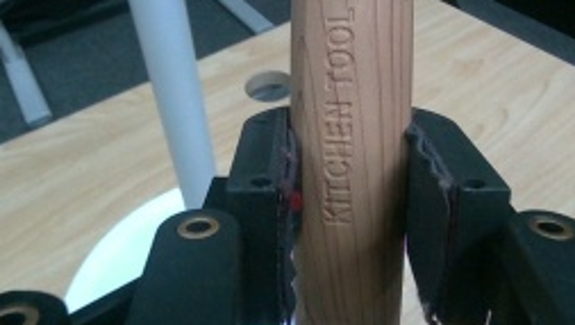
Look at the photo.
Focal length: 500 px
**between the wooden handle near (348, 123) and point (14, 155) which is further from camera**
Point (14, 155) is further.

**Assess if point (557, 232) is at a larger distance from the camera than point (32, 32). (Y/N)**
N

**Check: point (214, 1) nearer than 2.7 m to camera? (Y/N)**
Y

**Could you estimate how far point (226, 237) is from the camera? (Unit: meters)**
I'd say 0.071 m.

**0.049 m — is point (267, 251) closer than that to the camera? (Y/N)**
N

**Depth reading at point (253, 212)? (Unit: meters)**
Somewhere near 0.077 m.

